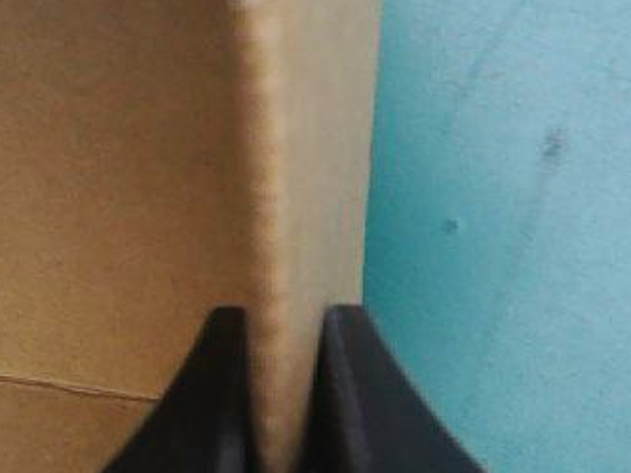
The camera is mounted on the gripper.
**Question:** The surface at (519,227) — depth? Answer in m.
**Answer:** 0.285 m

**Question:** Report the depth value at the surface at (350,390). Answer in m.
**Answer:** 0.098 m

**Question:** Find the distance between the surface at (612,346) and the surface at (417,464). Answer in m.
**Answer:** 0.215 m

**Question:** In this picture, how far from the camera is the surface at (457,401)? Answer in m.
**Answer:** 0.291 m

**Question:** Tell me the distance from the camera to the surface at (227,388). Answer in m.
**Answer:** 0.098 m

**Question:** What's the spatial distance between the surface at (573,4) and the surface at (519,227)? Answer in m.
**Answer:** 0.068 m

